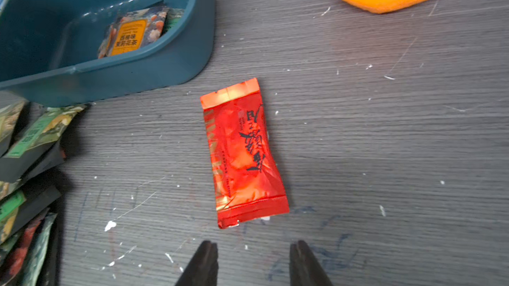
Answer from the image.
How long is the red tea bag at its longest point? [mm] Return JSON. Answer: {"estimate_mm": 103}
Looking at the red tea bag, how wide is it? [mm] Return JSON. Answer: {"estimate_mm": 47}
Find the distance between the red tea bag and the camera. [mm] Return JSON. Answer: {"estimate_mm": 182}
